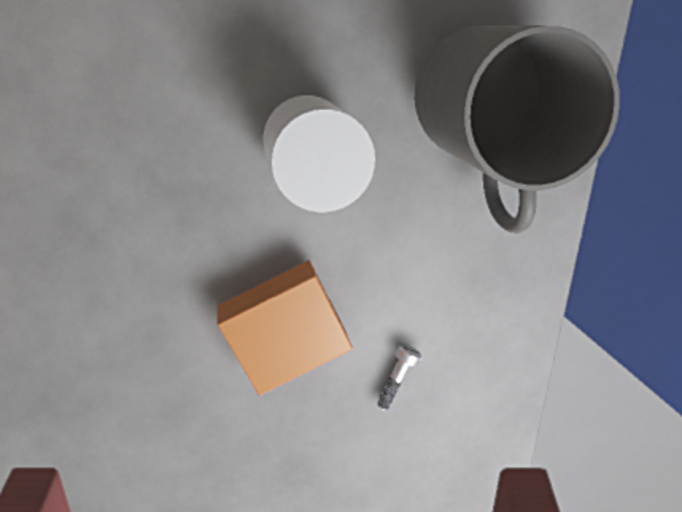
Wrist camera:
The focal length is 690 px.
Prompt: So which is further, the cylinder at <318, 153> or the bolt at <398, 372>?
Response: The bolt

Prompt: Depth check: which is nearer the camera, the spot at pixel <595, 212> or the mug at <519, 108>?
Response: The mug at <519, 108>

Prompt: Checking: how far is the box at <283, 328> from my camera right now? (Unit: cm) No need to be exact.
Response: ~45cm

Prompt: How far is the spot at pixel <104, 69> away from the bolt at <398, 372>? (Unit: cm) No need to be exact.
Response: ~29cm

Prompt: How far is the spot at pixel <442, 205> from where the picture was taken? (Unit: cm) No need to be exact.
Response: ~48cm

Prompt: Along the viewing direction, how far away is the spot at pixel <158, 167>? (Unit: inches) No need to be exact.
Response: ~17in

